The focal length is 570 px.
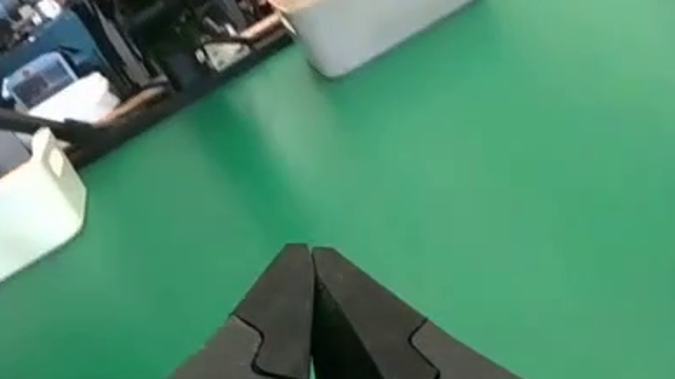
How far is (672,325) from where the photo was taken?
9.15 inches

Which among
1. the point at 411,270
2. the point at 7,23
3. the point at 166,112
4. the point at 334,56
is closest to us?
the point at 411,270

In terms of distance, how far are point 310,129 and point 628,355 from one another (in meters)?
0.32

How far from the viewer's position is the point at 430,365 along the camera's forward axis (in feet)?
0.21

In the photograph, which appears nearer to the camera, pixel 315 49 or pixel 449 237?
pixel 449 237

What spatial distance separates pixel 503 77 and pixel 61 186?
0.40 metres

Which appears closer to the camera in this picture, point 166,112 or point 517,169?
point 517,169

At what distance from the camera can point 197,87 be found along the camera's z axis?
27.62 inches

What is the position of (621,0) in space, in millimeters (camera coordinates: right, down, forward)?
(208, -140, 443)

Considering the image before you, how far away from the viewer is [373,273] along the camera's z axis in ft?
1.05

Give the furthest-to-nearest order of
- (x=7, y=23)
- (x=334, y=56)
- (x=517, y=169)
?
(x=7, y=23) → (x=334, y=56) → (x=517, y=169)

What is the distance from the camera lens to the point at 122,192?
0.57 meters

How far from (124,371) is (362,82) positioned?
12.68 inches

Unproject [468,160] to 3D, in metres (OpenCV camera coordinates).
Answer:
(0.080, -0.018, 0.365)

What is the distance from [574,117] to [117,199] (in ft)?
1.39

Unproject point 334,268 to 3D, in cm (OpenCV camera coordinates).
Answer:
(-0.1, 1.3, 9.4)

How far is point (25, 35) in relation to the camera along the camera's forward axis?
8.571 ft

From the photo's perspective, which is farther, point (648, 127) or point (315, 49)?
point (315, 49)

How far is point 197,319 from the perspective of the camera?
0.35 metres

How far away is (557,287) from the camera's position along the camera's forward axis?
266 mm

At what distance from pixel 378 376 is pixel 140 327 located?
33.8 centimetres

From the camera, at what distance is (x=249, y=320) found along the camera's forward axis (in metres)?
0.07

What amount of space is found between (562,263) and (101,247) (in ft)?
1.25
